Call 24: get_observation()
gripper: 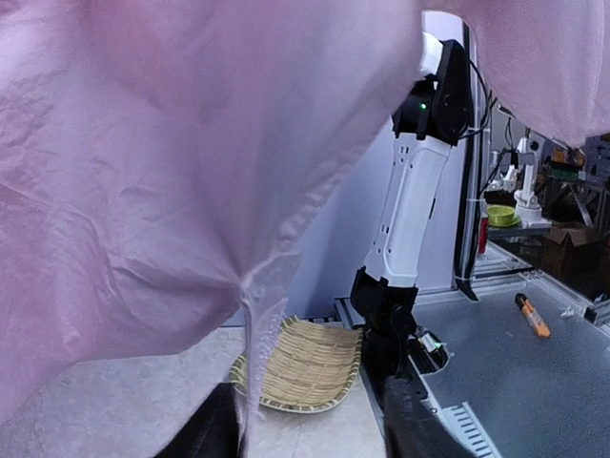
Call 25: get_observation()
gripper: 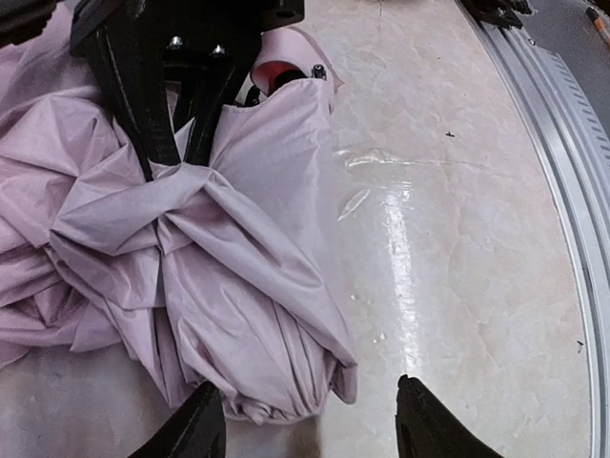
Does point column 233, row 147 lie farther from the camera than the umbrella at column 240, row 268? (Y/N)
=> Y.
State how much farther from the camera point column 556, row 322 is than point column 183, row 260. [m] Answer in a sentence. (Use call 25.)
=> Point column 556, row 322 is farther by 0.053 m.
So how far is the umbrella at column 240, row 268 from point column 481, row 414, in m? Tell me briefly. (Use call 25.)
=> Around 0.138 m, point to point.
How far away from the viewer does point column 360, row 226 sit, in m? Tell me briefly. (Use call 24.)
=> Depth: 0.659 m.
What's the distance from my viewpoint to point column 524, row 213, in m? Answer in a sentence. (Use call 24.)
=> I'd say 1.070 m.
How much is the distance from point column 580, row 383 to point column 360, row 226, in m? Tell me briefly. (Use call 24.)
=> Approximately 0.498 m.
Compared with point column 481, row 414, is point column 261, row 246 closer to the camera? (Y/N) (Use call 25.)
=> Y.
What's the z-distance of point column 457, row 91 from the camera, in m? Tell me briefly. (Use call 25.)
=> Looks like 0.217 m.
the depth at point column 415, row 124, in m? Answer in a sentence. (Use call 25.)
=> It's roughly 0.198 m from the lens.
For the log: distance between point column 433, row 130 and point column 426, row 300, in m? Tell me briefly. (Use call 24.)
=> Just about 0.404 m.
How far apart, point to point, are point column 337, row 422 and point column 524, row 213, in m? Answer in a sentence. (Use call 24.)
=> They're about 1.079 m apart.
